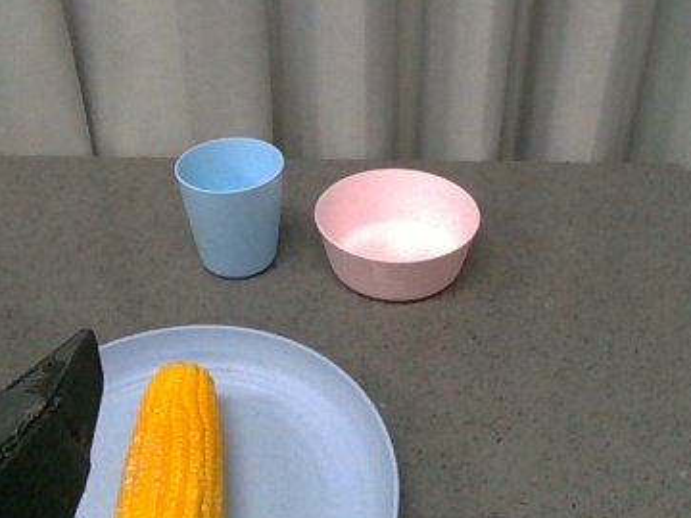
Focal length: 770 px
Up or down in the image to point at the corn?
Answer:
down
would 89 mm of forward travel leave the gripper short of the corn
Answer:
Yep.
The corn is to the right of the end effector, true?
Answer:
Nope.
